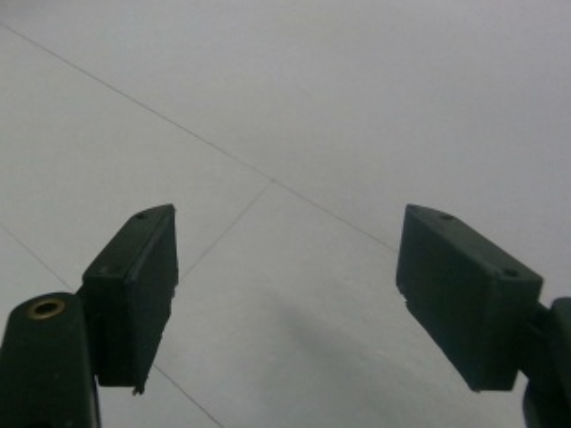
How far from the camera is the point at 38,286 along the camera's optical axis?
0.484ft

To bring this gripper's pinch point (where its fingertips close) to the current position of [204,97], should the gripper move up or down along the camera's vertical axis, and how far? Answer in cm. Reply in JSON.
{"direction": "up", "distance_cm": 7.1}

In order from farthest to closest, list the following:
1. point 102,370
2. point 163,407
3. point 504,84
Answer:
point 504,84 > point 163,407 > point 102,370

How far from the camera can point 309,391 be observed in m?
0.133

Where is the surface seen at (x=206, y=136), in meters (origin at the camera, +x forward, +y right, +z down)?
(0.195, -0.041, -0.040)

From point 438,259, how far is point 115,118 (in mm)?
180

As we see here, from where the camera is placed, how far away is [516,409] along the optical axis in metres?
0.133

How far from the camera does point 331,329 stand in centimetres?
14.5

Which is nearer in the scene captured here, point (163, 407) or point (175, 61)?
point (163, 407)

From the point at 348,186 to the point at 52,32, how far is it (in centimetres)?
21.7

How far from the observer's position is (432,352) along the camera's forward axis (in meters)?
0.143

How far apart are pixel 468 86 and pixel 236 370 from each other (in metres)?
0.193

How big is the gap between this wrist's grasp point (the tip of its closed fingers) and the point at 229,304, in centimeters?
5.0

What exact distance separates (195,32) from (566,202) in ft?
0.727

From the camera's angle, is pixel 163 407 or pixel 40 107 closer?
pixel 163 407

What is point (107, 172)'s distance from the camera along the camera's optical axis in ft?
0.593

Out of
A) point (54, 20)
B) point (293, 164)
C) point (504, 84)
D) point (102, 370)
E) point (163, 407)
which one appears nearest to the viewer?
point (102, 370)

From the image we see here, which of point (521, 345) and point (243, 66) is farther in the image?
point (243, 66)

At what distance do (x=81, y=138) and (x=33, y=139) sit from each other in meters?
0.025

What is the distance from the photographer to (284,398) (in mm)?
131

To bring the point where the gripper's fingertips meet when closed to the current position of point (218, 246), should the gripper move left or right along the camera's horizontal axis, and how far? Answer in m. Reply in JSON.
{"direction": "left", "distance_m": 0.027}

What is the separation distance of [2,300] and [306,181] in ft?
0.448

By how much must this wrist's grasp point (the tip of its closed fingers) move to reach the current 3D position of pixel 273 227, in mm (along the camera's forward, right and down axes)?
(55, -4, -1)

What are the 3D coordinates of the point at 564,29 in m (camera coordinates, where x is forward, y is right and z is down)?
(0.254, 0.172, -0.114)

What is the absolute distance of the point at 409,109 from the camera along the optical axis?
211 millimetres

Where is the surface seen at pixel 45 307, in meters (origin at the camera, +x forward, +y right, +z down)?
(0.063, -0.041, 0.016)

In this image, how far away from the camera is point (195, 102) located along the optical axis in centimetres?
20.8
